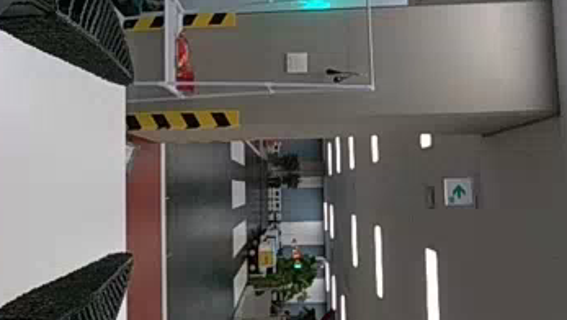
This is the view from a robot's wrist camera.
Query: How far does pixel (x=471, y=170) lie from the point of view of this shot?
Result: Roughly 3.21 m from the viewpoint.
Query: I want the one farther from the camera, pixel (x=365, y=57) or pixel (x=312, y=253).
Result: Pixel (x=312, y=253), by depth.
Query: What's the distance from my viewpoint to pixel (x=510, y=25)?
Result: 2.20 m.
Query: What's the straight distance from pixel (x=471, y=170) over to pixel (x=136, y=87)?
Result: It comes to 2.85 m.
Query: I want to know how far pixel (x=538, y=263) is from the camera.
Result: Close to 2.37 m.
